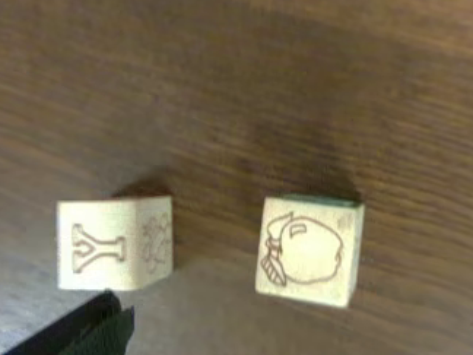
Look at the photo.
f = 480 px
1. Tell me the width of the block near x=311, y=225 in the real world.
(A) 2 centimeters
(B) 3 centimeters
B
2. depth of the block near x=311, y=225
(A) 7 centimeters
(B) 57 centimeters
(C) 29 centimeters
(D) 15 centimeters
D
